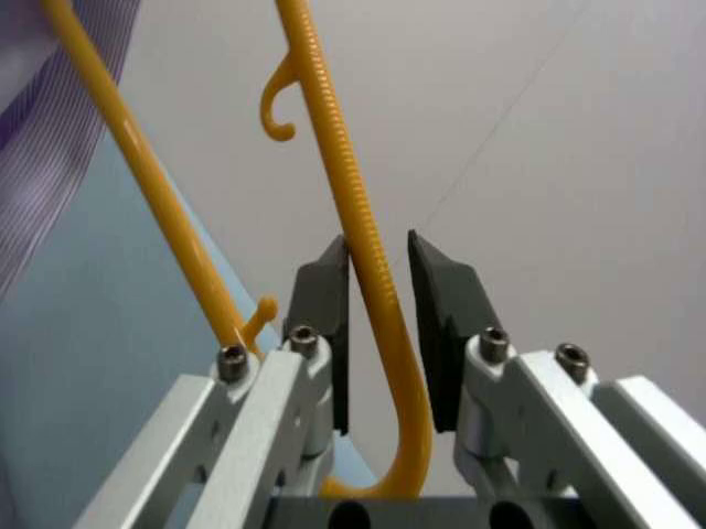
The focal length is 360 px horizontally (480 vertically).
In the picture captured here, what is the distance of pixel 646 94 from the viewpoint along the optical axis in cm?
63.4

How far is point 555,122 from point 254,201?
22.61 inches

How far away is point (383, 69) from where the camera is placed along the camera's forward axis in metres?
0.748

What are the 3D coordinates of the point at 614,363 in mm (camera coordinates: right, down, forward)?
(401, 113, 547)

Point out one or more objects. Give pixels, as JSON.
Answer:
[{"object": "orange hanger bar", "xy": [359, 231]}]

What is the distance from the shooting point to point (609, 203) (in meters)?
0.610

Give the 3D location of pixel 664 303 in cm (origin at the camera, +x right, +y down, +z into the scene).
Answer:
(48.3, 4.6, 55.6)

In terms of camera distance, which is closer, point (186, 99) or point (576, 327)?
point (576, 327)

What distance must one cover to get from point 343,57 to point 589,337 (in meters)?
0.608

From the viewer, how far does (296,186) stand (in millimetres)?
709

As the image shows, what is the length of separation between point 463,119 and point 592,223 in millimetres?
261

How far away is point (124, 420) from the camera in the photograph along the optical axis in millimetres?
546

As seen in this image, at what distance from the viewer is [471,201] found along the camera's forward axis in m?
0.655

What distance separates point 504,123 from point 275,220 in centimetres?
45.3

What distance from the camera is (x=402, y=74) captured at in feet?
2.419

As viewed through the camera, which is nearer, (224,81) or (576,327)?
(576,327)

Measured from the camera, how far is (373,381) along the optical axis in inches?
23.94
